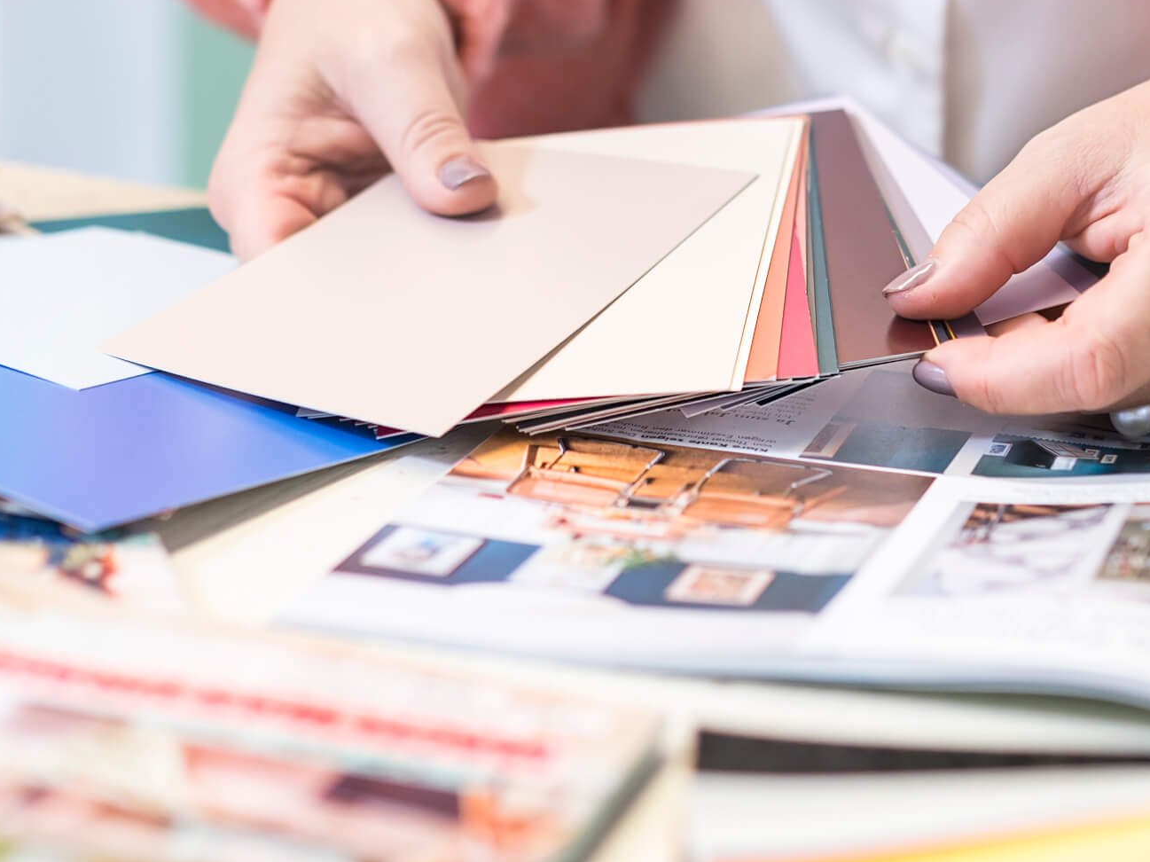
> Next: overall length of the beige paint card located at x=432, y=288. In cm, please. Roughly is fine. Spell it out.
fourteen centimetres
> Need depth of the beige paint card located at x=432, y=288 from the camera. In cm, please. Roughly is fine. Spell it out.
forty-seven centimetres
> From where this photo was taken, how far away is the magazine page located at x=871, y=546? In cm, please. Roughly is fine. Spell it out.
forty centimetres
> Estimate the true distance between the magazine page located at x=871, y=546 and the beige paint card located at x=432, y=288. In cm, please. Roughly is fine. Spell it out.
twelve centimetres
